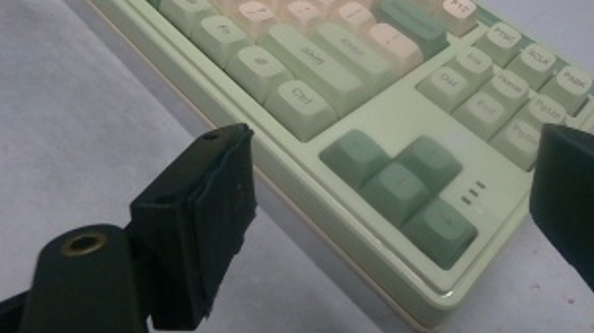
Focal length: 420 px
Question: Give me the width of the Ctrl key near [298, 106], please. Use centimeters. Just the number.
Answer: 2

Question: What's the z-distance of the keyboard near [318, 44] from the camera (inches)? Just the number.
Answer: 7

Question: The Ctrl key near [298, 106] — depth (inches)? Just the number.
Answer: 6

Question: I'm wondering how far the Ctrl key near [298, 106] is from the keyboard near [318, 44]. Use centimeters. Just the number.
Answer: 4

